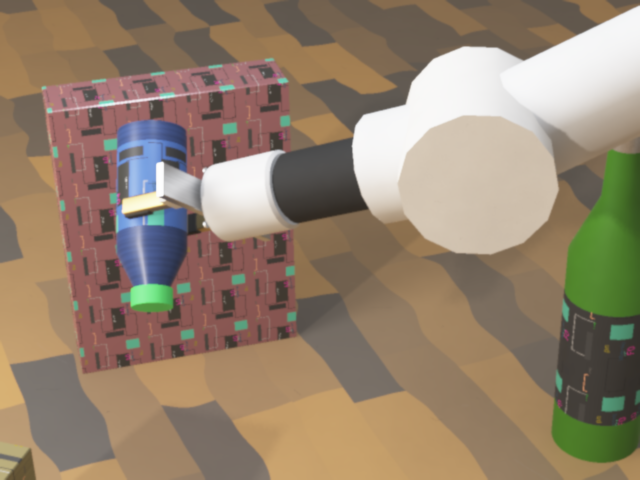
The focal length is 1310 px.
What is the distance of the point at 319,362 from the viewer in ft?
4.123

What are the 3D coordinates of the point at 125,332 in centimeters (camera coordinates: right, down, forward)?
(-18.3, 8.7, 123.6)

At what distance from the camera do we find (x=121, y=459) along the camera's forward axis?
1.138 metres

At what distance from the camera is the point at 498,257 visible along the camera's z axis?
1417mm

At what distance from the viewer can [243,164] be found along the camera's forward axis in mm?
900

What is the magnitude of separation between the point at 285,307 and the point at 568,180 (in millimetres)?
462

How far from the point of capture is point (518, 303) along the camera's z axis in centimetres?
133.9

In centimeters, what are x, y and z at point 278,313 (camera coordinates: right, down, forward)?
(-4.0, 7.1, 127.3)

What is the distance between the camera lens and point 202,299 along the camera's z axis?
1.242m

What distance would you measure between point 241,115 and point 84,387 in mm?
298

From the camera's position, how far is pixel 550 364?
1248 mm

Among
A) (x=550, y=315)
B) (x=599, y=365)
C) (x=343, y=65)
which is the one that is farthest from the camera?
(x=343, y=65)

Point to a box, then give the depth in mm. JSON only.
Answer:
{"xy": [214, 270], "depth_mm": 1230}

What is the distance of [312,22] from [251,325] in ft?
2.834

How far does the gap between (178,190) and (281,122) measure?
11.85 inches

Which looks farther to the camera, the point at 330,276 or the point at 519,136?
the point at 330,276

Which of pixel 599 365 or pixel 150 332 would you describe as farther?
pixel 150 332

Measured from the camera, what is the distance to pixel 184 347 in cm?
126.3
